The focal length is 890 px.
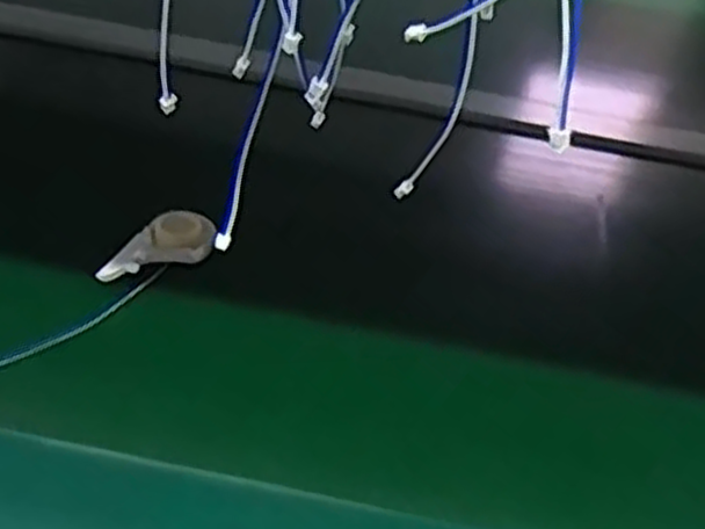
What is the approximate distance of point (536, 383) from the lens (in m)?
0.596

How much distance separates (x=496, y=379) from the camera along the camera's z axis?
23.52 inches

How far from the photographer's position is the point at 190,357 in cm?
54.7

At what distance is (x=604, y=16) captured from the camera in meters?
1.341

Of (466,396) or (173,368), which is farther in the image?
(466,396)

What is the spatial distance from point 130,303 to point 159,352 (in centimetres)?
4.4

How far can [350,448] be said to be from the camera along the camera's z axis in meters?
0.572

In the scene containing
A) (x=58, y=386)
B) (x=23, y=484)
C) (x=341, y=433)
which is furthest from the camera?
(x=341, y=433)

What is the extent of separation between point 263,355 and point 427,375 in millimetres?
112

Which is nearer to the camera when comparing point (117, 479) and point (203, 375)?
point (117, 479)

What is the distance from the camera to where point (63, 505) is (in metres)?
0.436

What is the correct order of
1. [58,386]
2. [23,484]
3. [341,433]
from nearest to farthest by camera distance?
[23,484] → [58,386] → [341,433]

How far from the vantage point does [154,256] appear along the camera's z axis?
0.582 m

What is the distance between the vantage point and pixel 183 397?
538mm

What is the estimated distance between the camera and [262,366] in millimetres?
562

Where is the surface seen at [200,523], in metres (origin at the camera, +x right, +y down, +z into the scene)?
(-0.076, 0.129, 0.443)

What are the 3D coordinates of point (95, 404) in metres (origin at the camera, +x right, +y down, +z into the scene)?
(-0.149, 0.081, 0.515)

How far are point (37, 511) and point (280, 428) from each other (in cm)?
16.7

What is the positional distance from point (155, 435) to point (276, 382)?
82 mm

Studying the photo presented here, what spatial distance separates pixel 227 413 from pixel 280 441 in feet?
0.123

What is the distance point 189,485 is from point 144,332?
0.124 metres

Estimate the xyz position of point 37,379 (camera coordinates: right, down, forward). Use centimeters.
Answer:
(-18.2, 6.7, 51.2)

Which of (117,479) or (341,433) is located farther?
(341,433)
